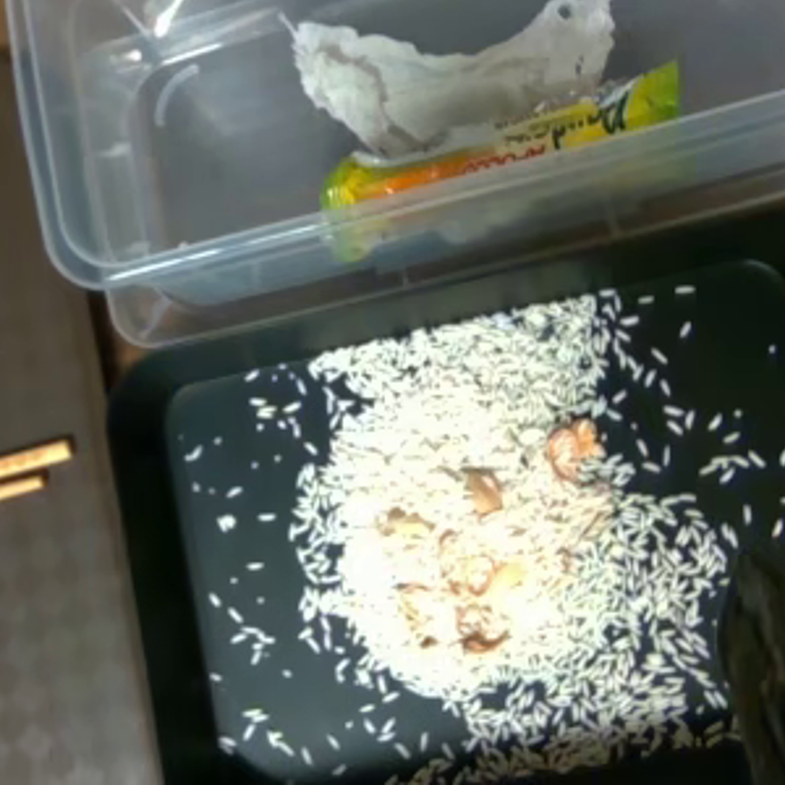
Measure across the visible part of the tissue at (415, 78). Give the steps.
True size ≈ 11.8 cm
Edges: (309, 97), (613, 45)
Size in the image = √((613 − 309)² + (97 − 45)²) = 308 px
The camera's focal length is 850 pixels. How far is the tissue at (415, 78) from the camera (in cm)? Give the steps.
Distance from the camera = focal length × true size ÷ size in the image = 850 × 11.8 ÷ 308 = 32.6 cm
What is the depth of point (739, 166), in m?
0.312
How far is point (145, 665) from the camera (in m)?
0.307
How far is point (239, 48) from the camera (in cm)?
36.7
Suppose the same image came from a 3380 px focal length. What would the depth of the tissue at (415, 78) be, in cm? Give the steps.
Distance from the camera = focal length × true size ÷ size in the image = 3380 × 11.8 ÷ 308 = 129.5 cm
